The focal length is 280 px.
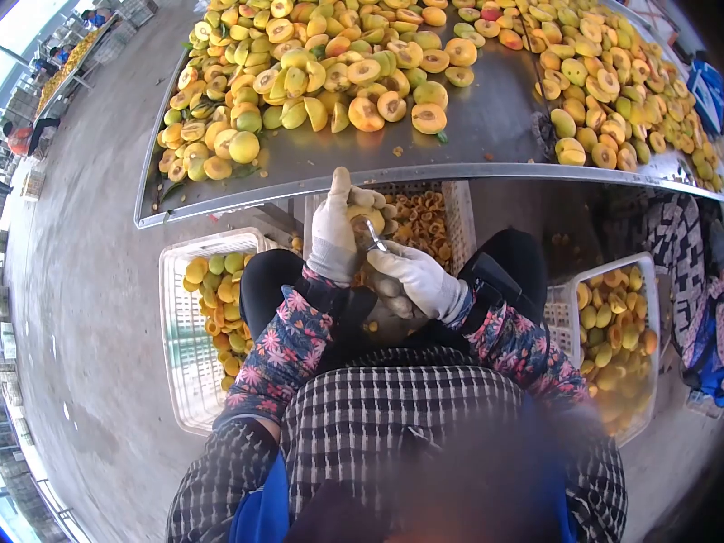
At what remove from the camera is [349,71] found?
392mm

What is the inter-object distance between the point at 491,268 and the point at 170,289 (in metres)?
0.78

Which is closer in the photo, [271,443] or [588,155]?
[271,443]

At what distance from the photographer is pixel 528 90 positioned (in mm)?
416

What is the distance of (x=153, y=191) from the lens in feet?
1.65

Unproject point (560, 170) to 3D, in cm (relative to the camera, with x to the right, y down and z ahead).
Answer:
(33.0, -16.2, 34.9)

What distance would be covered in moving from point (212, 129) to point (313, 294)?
42.2cm

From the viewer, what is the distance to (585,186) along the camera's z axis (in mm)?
708

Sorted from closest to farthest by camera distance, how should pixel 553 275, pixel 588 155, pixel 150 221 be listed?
pixel 588 155 < pixel 150 221 < pixel 553 275

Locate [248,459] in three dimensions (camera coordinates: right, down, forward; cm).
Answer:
(-10.1, 17.6, 19.9)

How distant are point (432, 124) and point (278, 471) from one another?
1.664ft

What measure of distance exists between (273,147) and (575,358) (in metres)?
0.80

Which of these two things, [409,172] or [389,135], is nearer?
[409,172]

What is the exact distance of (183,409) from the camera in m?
0.60

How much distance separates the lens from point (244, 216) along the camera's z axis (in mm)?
956

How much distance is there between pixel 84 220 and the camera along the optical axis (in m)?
1.09

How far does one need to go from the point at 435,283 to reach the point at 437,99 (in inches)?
13.01

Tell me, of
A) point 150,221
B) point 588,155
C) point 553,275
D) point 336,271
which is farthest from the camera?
point 553,275

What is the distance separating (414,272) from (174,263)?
0.72m

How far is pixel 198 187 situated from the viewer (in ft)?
1.66

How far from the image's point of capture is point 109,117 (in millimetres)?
1135

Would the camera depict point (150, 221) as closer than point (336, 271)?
No

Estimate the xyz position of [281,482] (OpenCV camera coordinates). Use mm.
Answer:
(-61, 173, 172)
